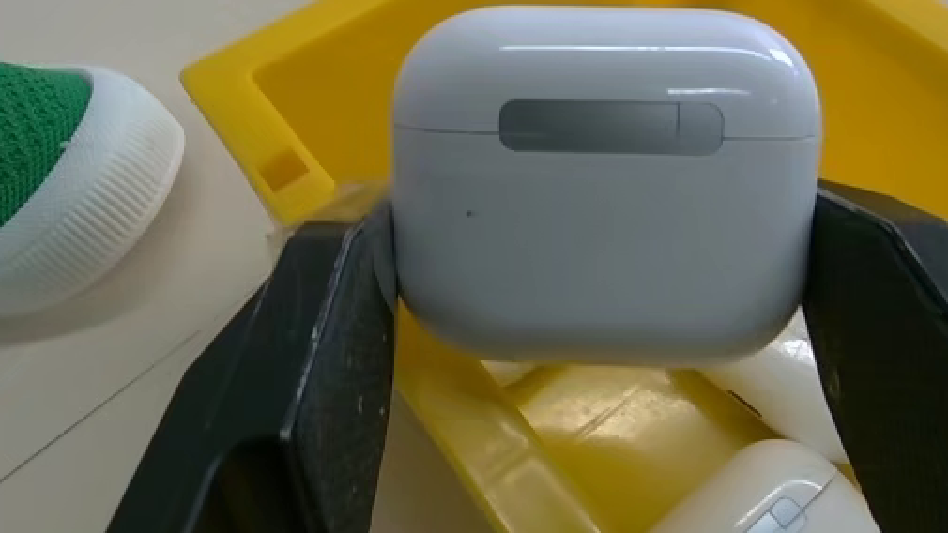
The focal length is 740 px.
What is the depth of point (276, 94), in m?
0.157
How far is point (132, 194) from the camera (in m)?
0.184
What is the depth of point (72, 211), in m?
0.180
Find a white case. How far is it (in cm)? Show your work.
Location: (603, 179)
Edges: (393, 180), (815, 191)
Apparent size = √((815 − 393)² + (191 − 180)²) = 422 px
True size ≈ 4.9 cm
Depth = focal length × true size / apparent size = 740 × 4.9 / 422 = 8.6 cm
